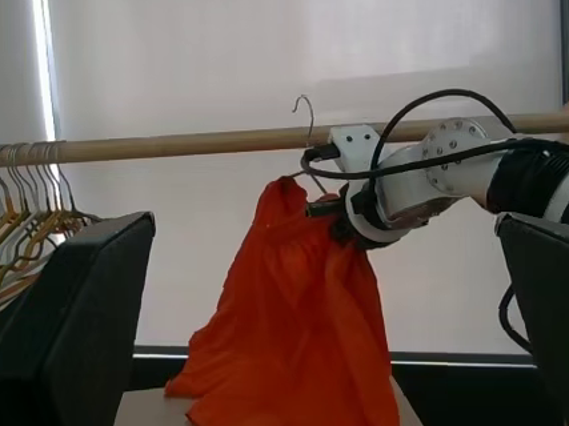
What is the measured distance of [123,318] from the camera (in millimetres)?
84

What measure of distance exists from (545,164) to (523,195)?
0.081 feet

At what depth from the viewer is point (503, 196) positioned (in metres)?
0.366

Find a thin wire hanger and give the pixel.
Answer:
(311, 115)

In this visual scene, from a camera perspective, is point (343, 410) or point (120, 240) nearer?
point (120, 240)

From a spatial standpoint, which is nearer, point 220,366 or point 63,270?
point 63,270

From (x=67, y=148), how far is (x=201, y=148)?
0.620ft

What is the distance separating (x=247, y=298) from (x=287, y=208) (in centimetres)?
12.5

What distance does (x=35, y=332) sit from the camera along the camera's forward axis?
2.51 inches

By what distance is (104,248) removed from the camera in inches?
3.08

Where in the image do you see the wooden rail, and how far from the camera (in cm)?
(185, 143), 71.8 cm

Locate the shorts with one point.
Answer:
(297,382)

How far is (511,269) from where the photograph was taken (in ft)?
0.344

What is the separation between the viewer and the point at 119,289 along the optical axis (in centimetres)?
8.3

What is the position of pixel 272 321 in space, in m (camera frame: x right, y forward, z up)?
(-0.014, 0.619, -0.127)

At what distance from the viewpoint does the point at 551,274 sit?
8.9 cm

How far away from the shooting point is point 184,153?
72.2 cm

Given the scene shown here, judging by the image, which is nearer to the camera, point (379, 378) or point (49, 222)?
point (379, 378)

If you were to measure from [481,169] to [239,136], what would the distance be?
0.387 meters

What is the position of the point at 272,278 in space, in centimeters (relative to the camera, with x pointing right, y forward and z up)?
(-1.4, 60.4, -7.5)
